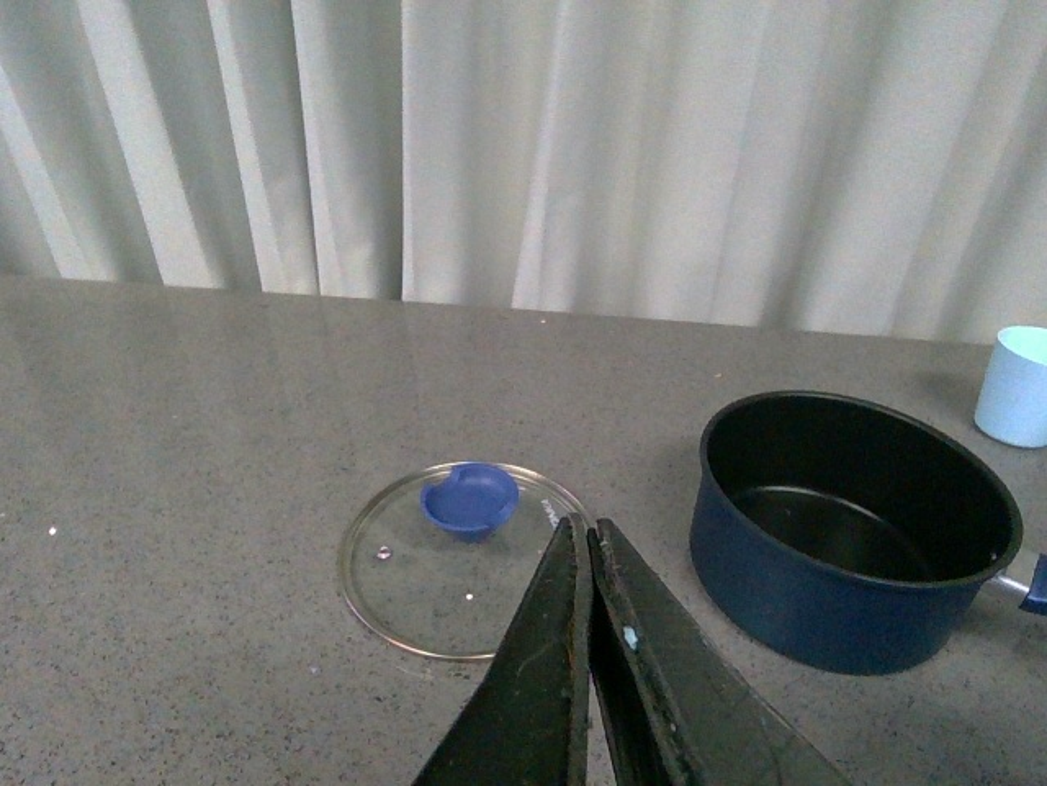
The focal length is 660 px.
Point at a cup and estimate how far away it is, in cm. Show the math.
Position in the image: (1011, 402)
Edge pixels: (1011, 326), (1011, 444)
Span in the image = 444 - 326 = 118 px
Actual span ≈ 9.9 cm
Depth = focal length * actual span / span in the image = 660 * 9.9 / 118 = 55.4 cm
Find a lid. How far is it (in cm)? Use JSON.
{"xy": [437, 588], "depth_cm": 40.0}
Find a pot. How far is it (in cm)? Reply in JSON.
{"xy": [853, 528], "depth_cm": 44.9}
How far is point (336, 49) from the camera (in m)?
0.611
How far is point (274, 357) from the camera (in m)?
0.651
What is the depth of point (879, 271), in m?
0.672
